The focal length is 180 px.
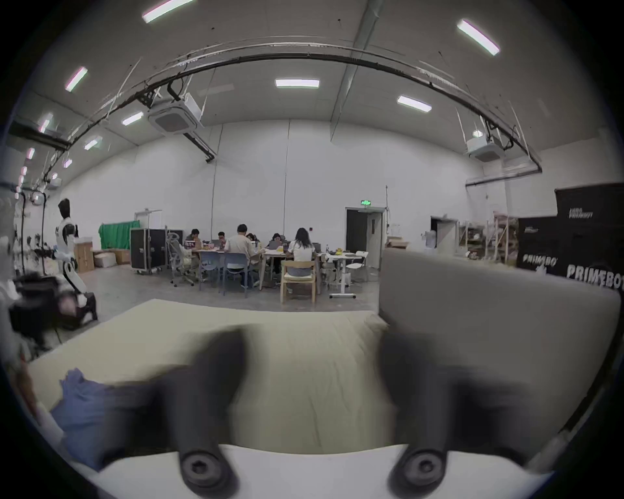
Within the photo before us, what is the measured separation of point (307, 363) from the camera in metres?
0.749

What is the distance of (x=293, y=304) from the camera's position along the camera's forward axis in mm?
2904

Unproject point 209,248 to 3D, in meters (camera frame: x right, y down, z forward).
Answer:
(-2.451, -0.029, 3.999)

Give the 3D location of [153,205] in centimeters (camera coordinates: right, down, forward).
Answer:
(-635.1, -178.3, 549.3)

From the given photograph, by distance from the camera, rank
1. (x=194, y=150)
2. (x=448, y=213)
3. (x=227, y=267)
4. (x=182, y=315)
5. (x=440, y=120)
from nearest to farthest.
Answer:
(x=182, y=315), (x=227, y=267), (x=440, y=120), (x=194, y=150), (x=448, y=213)

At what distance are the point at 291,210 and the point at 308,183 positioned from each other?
1.092 metres

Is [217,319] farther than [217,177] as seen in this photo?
No

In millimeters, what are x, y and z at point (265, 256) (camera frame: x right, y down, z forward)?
(-944, 133, 3675)

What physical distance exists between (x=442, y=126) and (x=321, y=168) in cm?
518.2

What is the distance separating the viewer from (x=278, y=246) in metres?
4.490

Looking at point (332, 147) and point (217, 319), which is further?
point (332, 147)

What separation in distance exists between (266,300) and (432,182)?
25.238 feet

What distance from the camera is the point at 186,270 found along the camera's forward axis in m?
3.576

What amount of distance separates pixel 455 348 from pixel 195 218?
718.8 cm

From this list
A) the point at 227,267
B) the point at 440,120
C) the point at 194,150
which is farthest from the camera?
the point at 194,150

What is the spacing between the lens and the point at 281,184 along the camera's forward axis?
5.908 meters

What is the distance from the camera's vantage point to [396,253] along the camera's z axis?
114.1 cm

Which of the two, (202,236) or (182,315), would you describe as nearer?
(182,315)

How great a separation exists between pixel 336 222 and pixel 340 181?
144.6 centimetres

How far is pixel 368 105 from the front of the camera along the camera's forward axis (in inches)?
183.25

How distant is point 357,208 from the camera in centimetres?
620.5

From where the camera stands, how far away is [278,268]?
4.888 metres

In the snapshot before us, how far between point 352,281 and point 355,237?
260.5 centimetres
